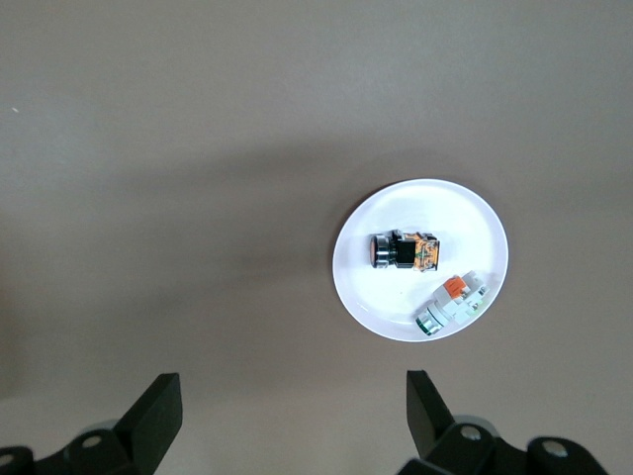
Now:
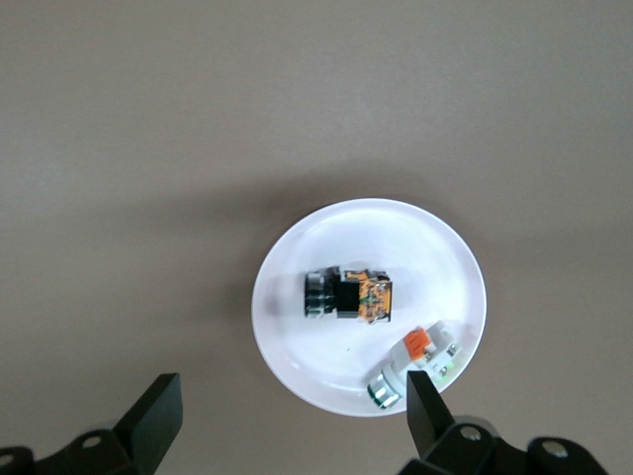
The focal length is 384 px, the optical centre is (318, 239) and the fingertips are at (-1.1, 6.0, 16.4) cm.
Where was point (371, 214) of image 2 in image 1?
[423, 190]
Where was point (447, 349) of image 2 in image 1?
[478, 290]
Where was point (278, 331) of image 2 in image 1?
[350, 279]
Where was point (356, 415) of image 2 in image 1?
[408, 341]
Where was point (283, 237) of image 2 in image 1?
[357, 209]
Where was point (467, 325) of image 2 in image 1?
[492, 273]
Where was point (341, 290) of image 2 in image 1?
[402, 248]
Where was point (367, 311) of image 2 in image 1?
[420, 262]
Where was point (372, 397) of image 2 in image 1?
[420, 327]
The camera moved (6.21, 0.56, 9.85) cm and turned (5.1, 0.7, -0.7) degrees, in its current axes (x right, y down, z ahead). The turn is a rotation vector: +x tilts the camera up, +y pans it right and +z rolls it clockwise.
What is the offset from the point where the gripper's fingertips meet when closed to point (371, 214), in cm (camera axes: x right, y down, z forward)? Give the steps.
In image 1: (423, 190)
Lens distortion: small
Without the rotation = (423, 190) rotated by (-5.1, -0.7, 0.7) degrees = (418, 226)
Disparity in x = 418 - 371 = 47 px
Pixels from centre = 418 - 318 = 100 px
Depth = (focal length × move right - pixels from centre × move ahead) / disparity = (384 × 6.21 - 100 × 9.85) / 47 = (2384.64 - 985) / 47 = 1399.64 / 47 = 29.8 cm
Right of the camera = (x - centre x) × depth / focal length = (371 - 318) × 29.8 / 384 = 4.1 cm
Down from the camera = (y - centre y) × depth / focal length = (214 - 239) × 29.8 / 384 = -1.9 cm
From the fingertips = (right, down, depth) - fingertips = (4.1, -1.9, 29.8) - (-1.1, 6.0, 16.4) = (5.2, -7.9, 13.4) cm
Between the fingers? no
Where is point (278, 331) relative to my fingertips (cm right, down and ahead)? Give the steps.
In image 1: (350, 279)
Lens distortion: small
Without the rotation = (350, 279) rotated by (-5.1, -0.7, 0.7) degrees = (345, 314)
Disparity in x = 345 - 278 = 67 px
Pixels from centre = 345 - 318 = 27 px
Depth = (focal length × move right - pixels from centre × move ahead) / disparity = (384 × 6.21 - 27 × 9.85) / 67 = (2384.64 - 265.95) / 67 = 2118.69 / 67 = 31.6 cm
Right of the camera = (x - centre x) × depth / focal length = (278 - 318) × 31.6 / 384 = -3.3 cm
Down from the camera = (y - centre y) × depth / focal length = (331 - 239) × 31.6 / 384 = 7.6 cm
From the fingertips = (right, down, depth) - fingertips = (-3.3, 7.6, 31.6) - (-1.1, 6.0, 16.4) = (-2.2, 1.6, 15.2) cm
Between the fingers? no
